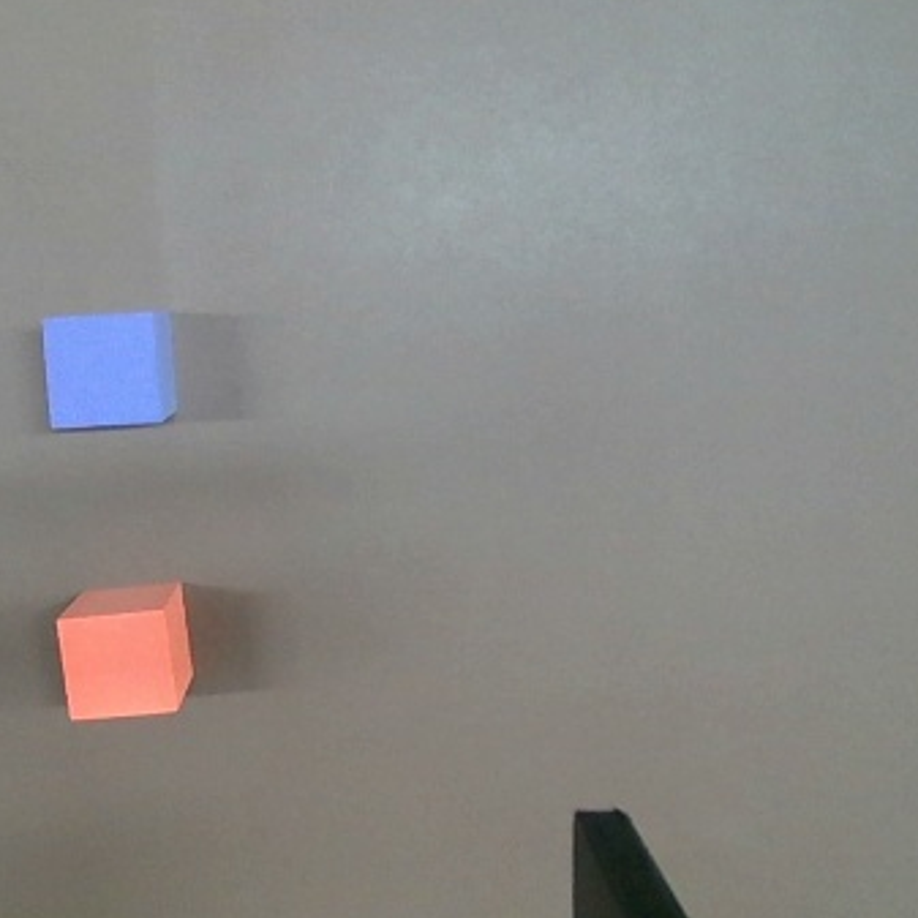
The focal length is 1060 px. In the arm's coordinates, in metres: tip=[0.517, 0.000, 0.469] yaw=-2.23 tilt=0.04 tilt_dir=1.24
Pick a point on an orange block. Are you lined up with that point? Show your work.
Orange block: at (123, 636)
Going straight down, the gripper lands at: (338, 445)
Error right in the picture: about -0.122 m
Error up in the picture: about -0.099 m
Picture right, in the arm's axes = (cos(yaw), sin(yaw)) = (cos(-2.23), sin(-2.23)) = (-0.612, -0.790)
Picture up, in the arm's axes = (-sin(yaw), cos(yaw)) = (0.790, -0.612)
Move = error right * picture right + error up * picture up = -0.122 * (-0.612, -0.790) + (-0.099) * (0.790, -0.612) = (-0.004, 0.157) m
New position = tip + move = (0.517, 0.000) + (-0.004, 0.157) = (0.513, 0.157) m
Length of the move = sqrt((-0.004)^2 + 0.157^2) = 0.157 m
Lined up (within 0.02 m)? 0.157 >= 0.02, so no
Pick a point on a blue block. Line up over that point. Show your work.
Blue block: at (104, 360)
Going straight down, the gripper lands at: (338, 445)
Error right in the picture: about -0.124 m
Error up in the picture: about 0.056 m
Picture right, in the arm's axes = (cos(yaw), sin(yaw)) = (cos(-2.23), sin(-2.23)) = (-0.612, -0.790)
Picture up, in the arm's axes = (-sin(yaw), cos(yaw)) = (0.790, -0.612)
Move = error right * picture right + error up * picture up = -0.124 * (-0.612, -0.790) + 0.056 * (0.790, -0.612) = (0.120, 0.064) m
New position = tip + move = (0.517, 0.000) + (0.120, 0.064) = (0.637, 0.064) m
Length of the move = sqrt(0.120^2 + 0.064^2) = 0.136 m
Lined up before the move (within 0.02 m)? 0.136 >= 0.02, so no
